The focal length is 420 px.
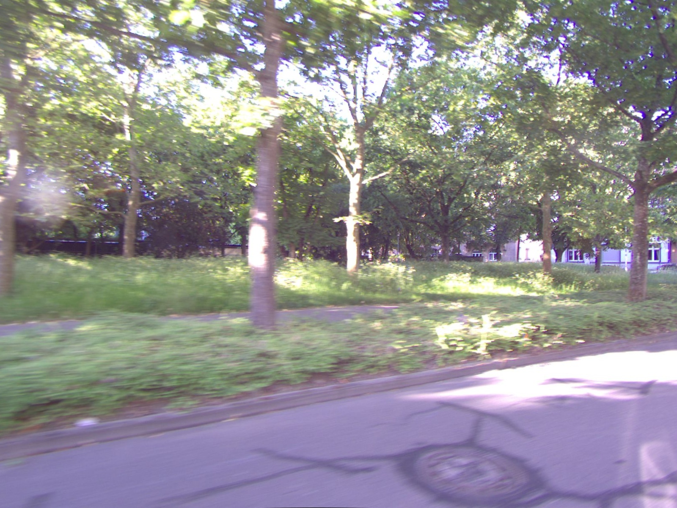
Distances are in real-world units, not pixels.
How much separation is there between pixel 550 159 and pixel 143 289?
1215 cm

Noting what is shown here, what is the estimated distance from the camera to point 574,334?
819 centimetres

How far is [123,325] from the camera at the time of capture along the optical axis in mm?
5356

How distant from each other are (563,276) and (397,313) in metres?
15.5

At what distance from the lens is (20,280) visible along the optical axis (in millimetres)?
9954

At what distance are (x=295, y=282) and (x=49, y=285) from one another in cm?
597

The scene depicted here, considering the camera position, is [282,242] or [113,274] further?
[282,242]

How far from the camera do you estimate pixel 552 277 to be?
17.1 metres

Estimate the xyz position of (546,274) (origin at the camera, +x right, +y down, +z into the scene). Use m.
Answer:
(8.34, 0.80, 17.15)

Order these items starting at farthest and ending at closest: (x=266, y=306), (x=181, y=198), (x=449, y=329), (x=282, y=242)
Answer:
(x=181, y=198) → (x=282, y=242) → (x=449, y=329) → (x=266, y=306)

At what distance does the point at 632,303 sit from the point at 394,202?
1748cm

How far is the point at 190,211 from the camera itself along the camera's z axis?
80.9 ft

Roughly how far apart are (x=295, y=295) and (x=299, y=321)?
13.8 feet

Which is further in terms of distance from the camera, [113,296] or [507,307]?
[113,296]

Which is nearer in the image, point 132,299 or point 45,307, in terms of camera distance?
point 45,307

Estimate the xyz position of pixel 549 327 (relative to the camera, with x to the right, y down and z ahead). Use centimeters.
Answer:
(381, 128, 771)

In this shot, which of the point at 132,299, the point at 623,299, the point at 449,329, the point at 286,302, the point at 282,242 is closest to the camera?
the point at 449,329

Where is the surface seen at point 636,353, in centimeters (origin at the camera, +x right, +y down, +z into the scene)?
(514, 165, 744)

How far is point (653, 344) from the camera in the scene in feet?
27.2

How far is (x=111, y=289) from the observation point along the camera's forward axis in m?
9.44

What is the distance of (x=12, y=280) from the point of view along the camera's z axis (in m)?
9.71

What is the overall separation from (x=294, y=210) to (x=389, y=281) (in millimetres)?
6927

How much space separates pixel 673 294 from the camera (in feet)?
39.1
